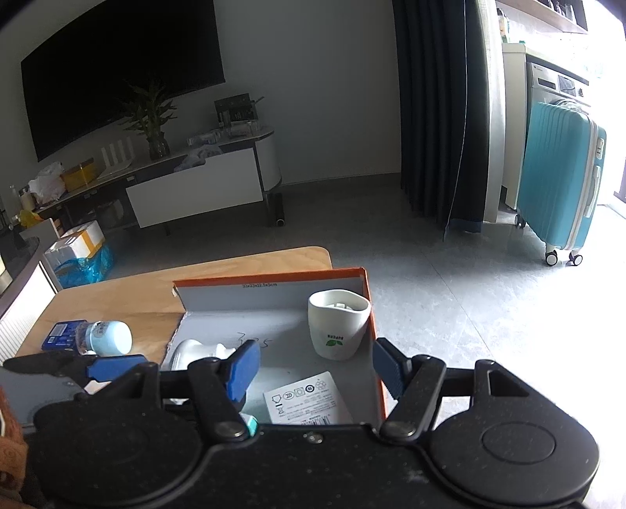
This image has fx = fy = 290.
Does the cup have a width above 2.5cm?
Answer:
Yep
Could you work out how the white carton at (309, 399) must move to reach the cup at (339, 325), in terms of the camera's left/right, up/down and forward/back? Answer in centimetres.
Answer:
Right 2.3cm, up 5.2cm and forward 3.0cm
